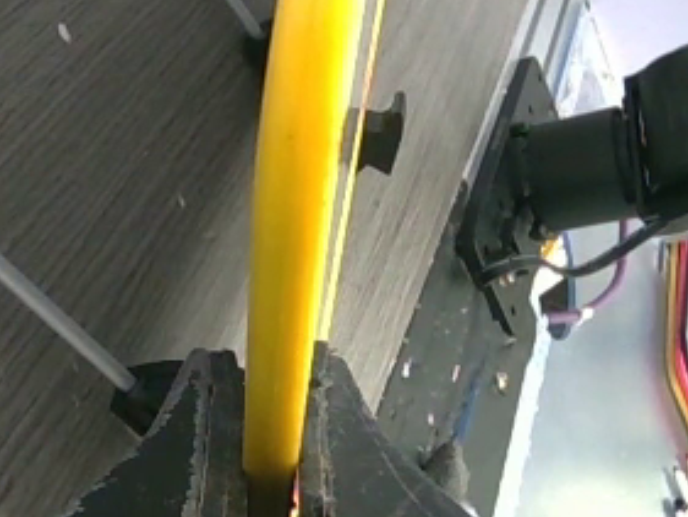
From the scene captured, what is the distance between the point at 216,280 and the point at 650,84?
0.960 feet

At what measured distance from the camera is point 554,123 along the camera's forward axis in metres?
0.537

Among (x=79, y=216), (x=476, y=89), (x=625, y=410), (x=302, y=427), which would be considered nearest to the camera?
(x=302, y=427)

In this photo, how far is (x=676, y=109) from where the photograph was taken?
48.0 cm

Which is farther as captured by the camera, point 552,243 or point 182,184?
point 552,243

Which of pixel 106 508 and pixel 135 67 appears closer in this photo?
pixel 106 508

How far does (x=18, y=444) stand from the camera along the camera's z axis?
0.223 m

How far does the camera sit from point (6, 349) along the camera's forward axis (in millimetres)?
224

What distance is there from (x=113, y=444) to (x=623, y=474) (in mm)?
498

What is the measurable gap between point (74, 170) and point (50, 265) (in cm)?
2.9

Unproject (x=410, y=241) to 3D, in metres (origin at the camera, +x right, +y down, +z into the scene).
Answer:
(0.029, -0.008, 0.434)

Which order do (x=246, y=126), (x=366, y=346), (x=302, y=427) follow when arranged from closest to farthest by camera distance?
(x=302, y=427), (x=246, y=126), (x=366, y=346)

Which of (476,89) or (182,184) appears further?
(476,89)

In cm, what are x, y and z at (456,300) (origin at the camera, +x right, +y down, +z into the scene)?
(5.3, 2.0, 46.6)

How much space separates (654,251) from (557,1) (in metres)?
0.274

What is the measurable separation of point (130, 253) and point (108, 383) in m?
0.038

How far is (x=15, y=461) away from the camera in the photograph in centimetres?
22.1

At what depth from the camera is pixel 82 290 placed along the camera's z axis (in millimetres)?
250

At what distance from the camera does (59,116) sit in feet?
0.830

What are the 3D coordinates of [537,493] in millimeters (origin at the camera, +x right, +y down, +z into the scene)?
(102, 124, 516)

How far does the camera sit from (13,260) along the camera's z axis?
231 mm

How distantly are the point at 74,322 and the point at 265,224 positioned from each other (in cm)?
17.4

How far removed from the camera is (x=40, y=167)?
0.244m
